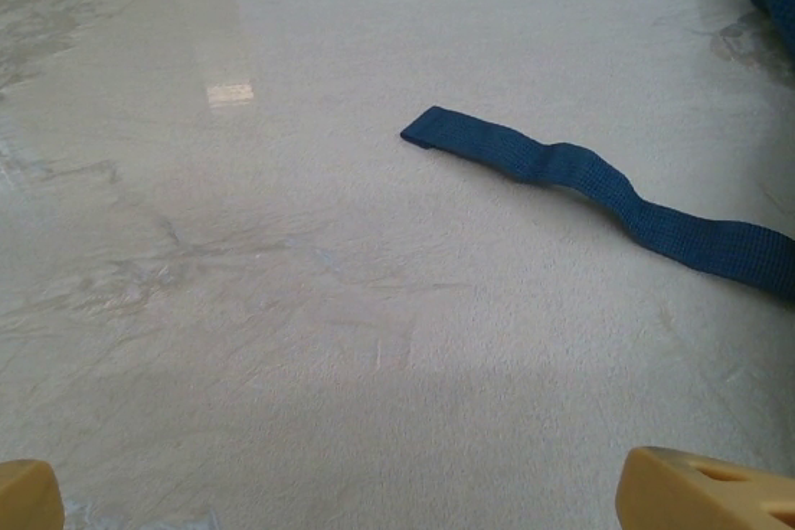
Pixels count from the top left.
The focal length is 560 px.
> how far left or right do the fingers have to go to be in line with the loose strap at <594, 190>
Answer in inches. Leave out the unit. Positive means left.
-3.7
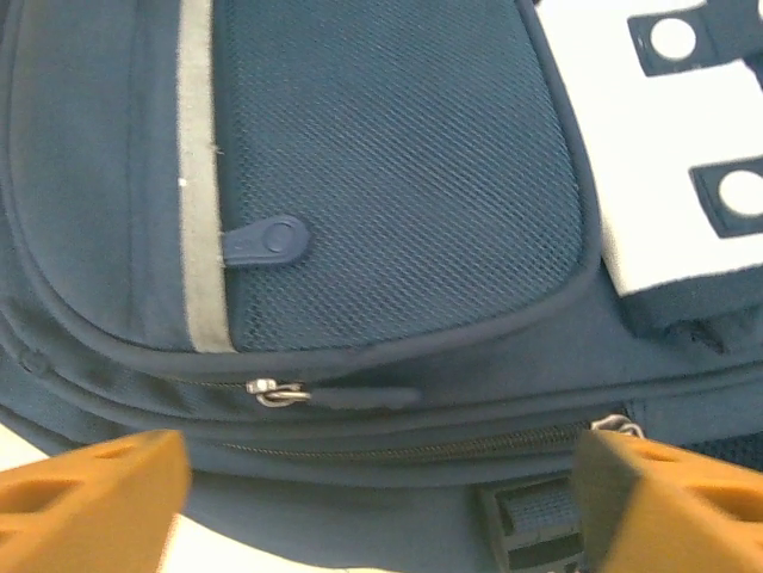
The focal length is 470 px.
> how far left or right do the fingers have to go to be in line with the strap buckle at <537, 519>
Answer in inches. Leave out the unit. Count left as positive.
-1.9
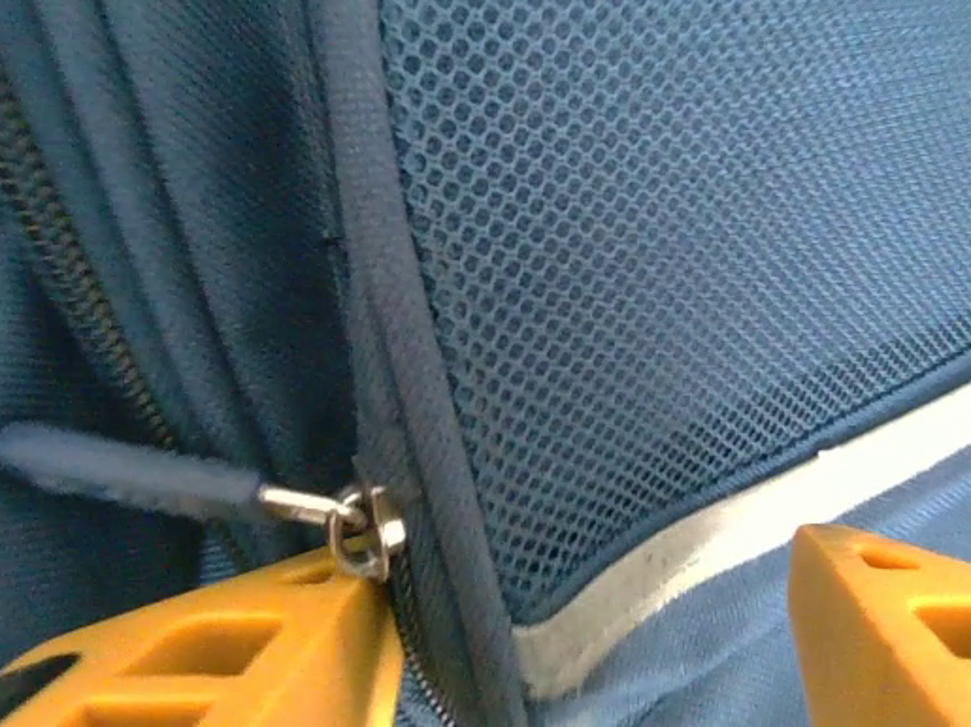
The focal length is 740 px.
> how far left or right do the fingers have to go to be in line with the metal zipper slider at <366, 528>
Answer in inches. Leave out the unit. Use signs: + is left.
0.9
